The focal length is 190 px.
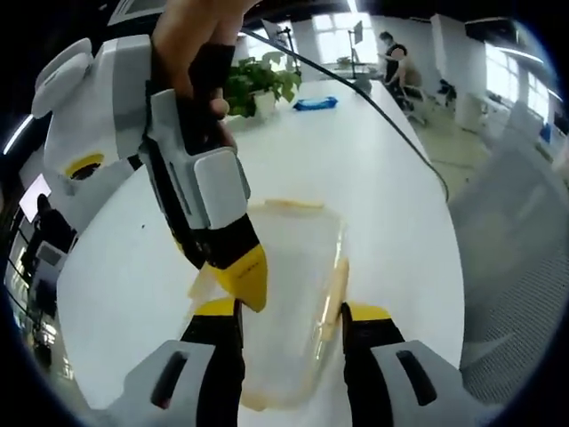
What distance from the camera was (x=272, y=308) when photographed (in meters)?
0.185

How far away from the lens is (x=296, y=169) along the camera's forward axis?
366 millimetres

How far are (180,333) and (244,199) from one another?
0.695 feet

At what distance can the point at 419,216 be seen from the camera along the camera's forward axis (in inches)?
9.02

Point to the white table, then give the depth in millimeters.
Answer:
[373,169], 325 millimeters

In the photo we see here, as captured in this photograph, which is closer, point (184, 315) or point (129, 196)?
point (184, 315)

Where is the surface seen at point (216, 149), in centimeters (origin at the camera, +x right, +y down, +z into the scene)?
(-3.2, -2.7, 7.4)

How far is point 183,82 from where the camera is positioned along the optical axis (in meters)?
0.061

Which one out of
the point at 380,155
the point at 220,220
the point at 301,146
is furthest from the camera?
the point at 301,146

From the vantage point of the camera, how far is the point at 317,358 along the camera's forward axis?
13.9 cm

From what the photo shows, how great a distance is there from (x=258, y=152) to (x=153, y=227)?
0.314 metres

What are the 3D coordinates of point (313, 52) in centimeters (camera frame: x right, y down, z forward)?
(54.1, -374.0, 318.6)

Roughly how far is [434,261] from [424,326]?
0.085 m

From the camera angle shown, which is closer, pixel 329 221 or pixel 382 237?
pixel 382 237

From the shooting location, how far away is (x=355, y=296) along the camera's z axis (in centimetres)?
17.7

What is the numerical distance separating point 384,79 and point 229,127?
3.066m

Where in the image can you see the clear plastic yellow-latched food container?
(286, 294)

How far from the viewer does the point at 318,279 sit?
0.656 feet

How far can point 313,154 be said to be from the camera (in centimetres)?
40.0
